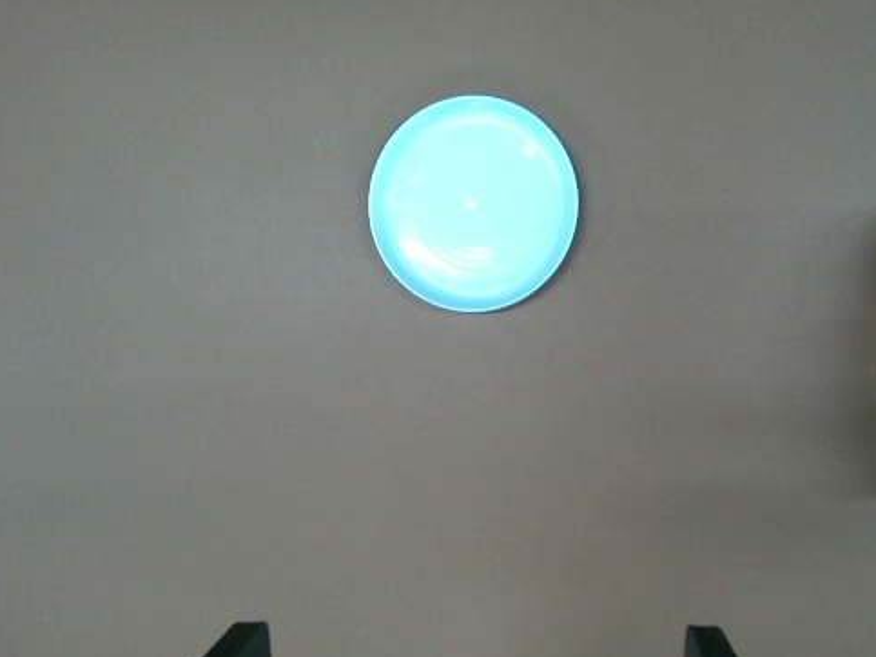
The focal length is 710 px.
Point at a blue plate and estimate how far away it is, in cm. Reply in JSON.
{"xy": [472, 184], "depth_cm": 62.6}
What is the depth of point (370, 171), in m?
0.638
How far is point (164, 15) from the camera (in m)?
0.636
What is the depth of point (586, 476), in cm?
65.4
